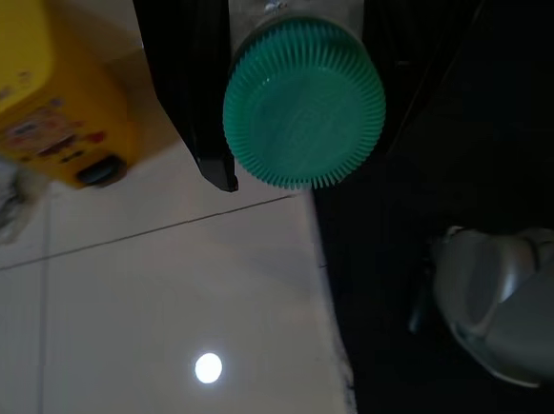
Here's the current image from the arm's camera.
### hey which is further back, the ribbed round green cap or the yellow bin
yellow bin

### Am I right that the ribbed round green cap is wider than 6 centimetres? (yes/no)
No

